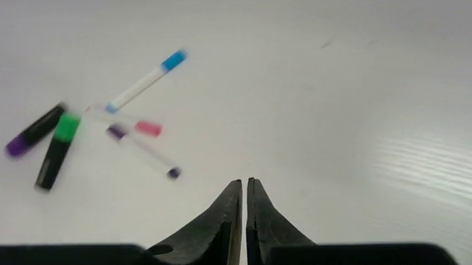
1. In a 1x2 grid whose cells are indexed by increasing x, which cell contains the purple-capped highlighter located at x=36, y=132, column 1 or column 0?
column 0
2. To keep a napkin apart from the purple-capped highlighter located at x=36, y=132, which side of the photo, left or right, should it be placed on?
right
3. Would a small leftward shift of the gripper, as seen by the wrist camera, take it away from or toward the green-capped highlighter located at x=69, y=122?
toward
